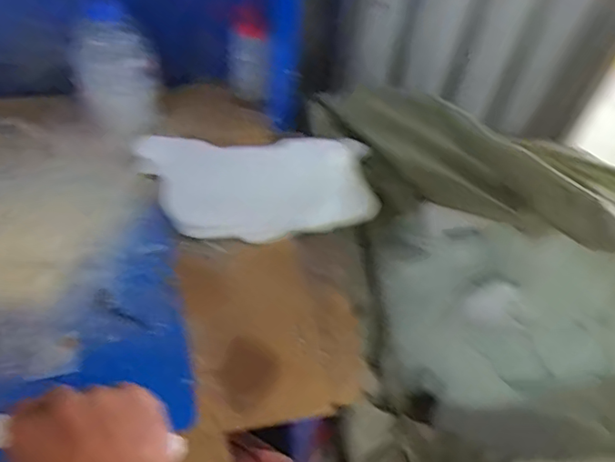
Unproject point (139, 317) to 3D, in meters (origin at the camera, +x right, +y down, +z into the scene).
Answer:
(-0.172, 0.089, 0.583)

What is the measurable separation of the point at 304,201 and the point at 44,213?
299 millimetres

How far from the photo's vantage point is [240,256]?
2.107ft

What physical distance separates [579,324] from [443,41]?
467 millimetres

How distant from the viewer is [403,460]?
0.679 m

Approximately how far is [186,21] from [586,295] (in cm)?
67.9

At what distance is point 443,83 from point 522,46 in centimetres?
13.0

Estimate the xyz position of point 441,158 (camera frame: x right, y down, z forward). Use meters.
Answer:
(0.174, -0.094, 0.738)

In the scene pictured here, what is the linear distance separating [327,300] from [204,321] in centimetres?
13.2

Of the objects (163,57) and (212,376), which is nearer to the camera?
(212,376)

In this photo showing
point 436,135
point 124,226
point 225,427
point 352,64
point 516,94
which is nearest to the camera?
point 225,427

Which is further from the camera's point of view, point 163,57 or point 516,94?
point 516,94

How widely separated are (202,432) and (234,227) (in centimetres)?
22.9

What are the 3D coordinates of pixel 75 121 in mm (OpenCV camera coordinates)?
(-289, -137, 709)

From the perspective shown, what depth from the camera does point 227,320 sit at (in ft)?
1.953

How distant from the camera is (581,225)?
616mm

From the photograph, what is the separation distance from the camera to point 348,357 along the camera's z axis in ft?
1.879

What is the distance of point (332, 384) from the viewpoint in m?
0.560

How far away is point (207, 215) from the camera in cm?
64.6

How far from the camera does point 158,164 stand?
68.5 centimetres

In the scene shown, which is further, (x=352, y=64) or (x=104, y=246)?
(x=352, y=64)

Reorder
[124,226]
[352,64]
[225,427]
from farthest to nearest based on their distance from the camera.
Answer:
[352,64]
[124,226]
[225,427]

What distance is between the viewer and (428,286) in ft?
2.915
